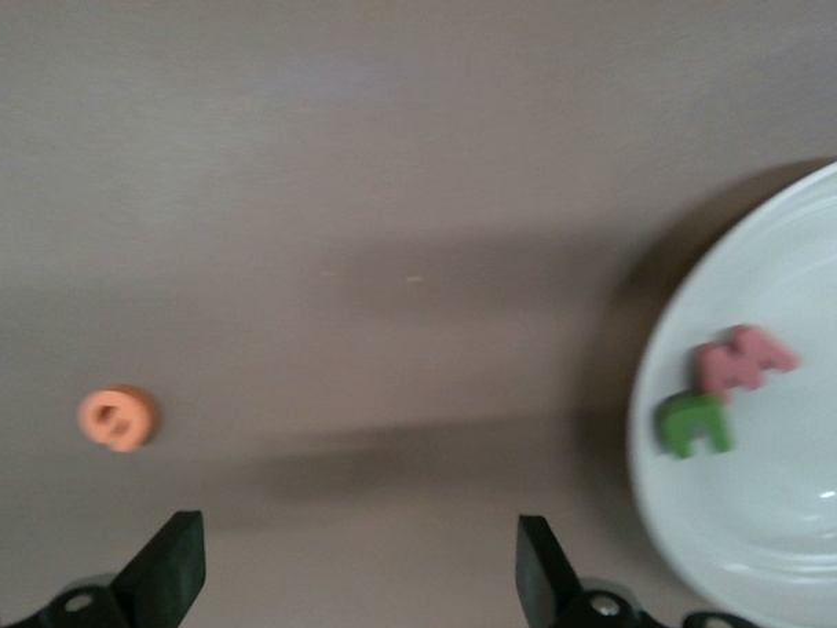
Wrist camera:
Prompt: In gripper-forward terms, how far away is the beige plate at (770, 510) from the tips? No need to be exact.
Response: 6 centimeters

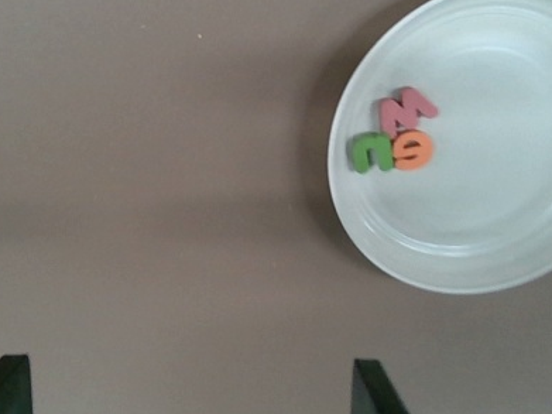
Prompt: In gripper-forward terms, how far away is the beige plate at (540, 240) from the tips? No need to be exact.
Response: 20 centimeters

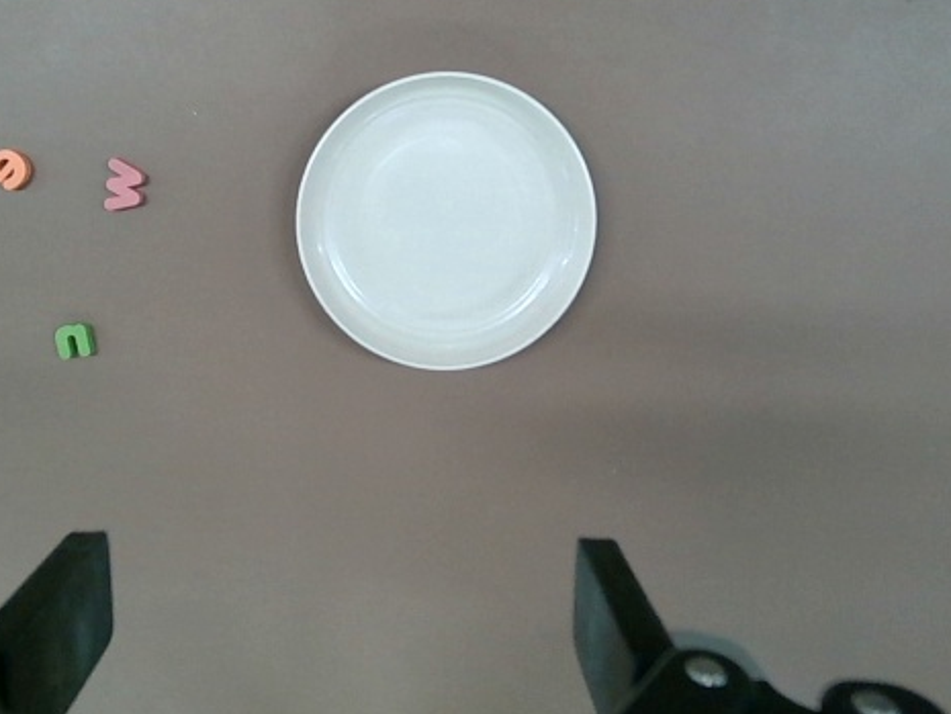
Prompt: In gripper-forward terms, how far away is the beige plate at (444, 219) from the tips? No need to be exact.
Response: 39 centimeters

